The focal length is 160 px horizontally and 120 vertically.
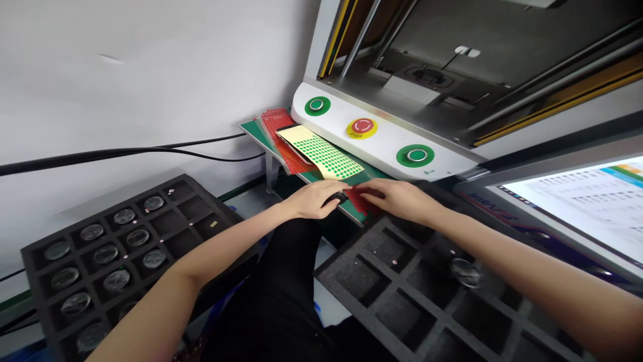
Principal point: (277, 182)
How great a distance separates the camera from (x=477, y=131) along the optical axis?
29.9cm

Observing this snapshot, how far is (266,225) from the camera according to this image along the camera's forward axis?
28.7 centimetres

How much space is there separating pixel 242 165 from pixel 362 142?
0.514 meters

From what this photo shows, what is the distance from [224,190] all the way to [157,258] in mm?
407

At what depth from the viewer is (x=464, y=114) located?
33.1 centimetres

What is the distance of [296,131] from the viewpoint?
0.384 metres

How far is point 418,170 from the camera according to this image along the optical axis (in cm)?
31.3

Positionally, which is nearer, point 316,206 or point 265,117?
point 316,206

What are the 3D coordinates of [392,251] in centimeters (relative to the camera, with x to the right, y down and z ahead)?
(18.8, 15.0, 26.2)

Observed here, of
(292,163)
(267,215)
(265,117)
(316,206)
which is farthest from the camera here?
(265,117)

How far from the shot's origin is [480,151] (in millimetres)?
270

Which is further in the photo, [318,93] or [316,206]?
[318,93]

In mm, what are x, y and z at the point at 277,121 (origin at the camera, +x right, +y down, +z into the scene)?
(3, -212, 430)

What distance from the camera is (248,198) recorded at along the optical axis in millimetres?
977

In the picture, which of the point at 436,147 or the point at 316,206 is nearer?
the point at 316,206

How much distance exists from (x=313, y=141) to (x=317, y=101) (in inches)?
4.75

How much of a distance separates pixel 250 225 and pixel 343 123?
13.53 inches

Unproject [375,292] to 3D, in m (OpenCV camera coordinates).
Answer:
(0.144, 0.214, 0.234)

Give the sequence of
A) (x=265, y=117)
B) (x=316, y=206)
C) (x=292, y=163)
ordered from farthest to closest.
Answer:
(x=265, y=117), (x=292, y=163), (x=316, y=206)

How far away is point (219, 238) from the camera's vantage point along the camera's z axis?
26.5 centimetres

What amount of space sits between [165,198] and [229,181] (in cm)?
32.7

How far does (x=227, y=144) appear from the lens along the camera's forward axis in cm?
54.5

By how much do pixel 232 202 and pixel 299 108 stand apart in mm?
767
